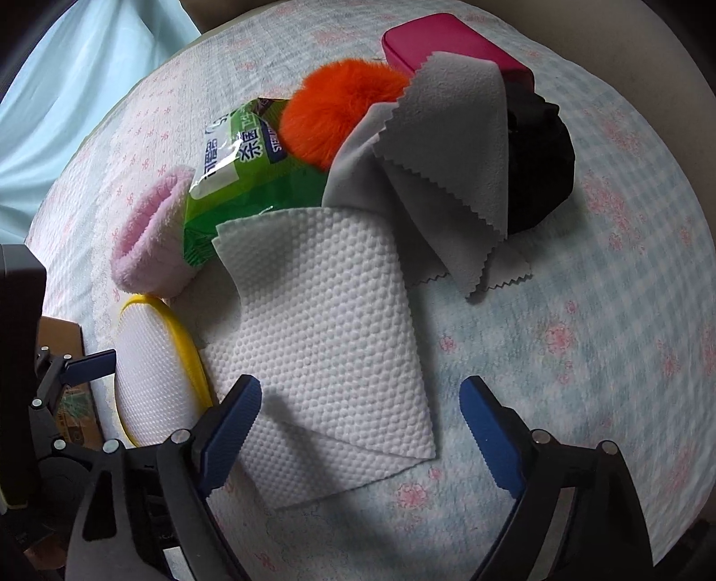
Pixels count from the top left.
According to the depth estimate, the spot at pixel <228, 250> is 4 inches from the camera.
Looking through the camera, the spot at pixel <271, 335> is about 5 inches away.
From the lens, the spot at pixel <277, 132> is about 4 inches away.
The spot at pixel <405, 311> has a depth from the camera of 4 inches.
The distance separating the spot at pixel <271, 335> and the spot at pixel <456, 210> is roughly 4 inches.
